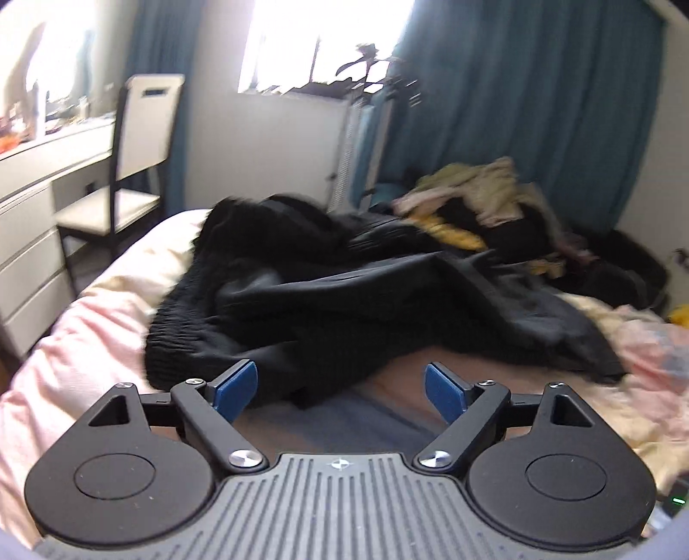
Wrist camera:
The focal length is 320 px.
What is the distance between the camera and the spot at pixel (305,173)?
Looks like 62.1 in.
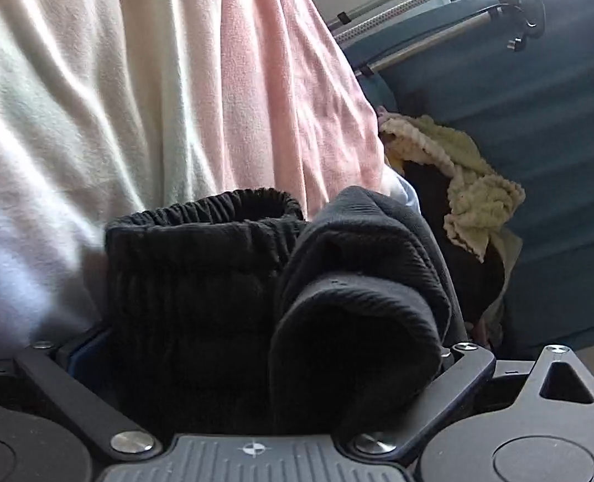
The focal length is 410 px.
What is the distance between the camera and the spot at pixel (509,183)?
Looks like 48.3 in.
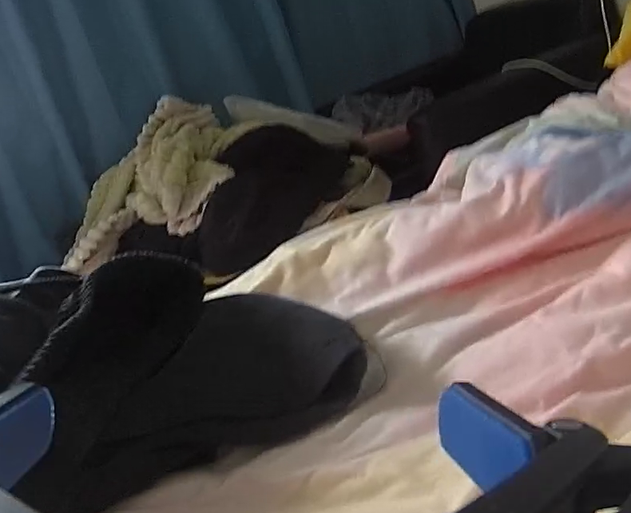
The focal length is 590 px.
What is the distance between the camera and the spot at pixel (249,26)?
Looks like 61.6 in.
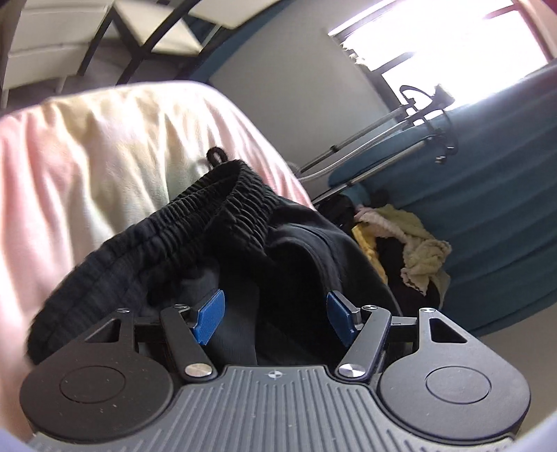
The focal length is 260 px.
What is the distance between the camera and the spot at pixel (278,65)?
Looks like 51.3 in.
